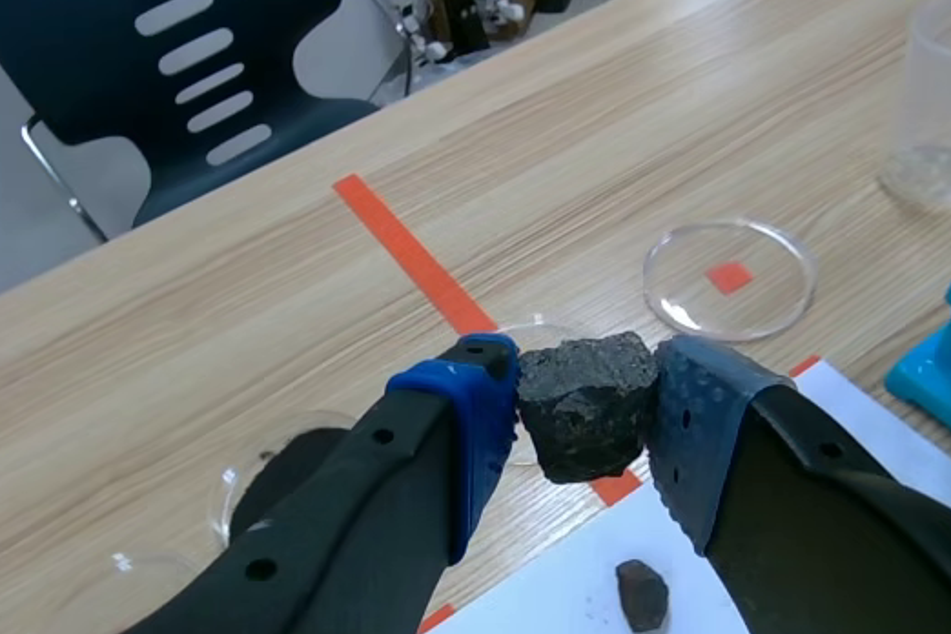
(1) How wide does the hand have to open to take the rough dark-grey mineral seen at column 589, row 403, in mm?
Solution: 24 mm
